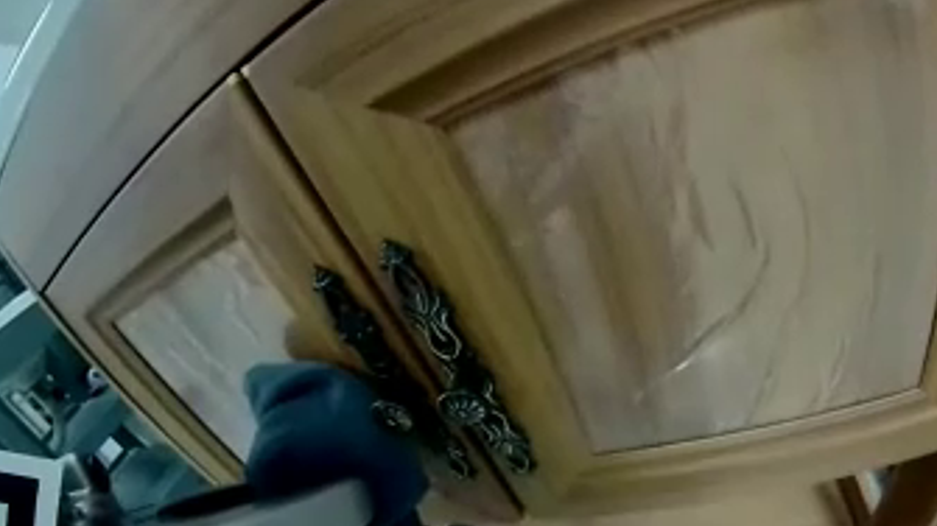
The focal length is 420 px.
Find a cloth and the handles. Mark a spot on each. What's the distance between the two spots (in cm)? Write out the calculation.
Cloth: at (328, 421), depth ≈ 18.5 cm
Handles: at (440, 351), depth ≈ 17.6 cm
Difference across the image ≈ 6.0 cm
Depth difference = 18.5 - 17.6 = 0.9 cm
Distance = sqrt(difference across the image^2 + depth difference^2) = sqrt(6.0^2 + 0.9^2) = 6.1 cm
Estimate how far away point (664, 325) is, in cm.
15.5
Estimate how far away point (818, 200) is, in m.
0.110
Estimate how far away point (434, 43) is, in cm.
10.9
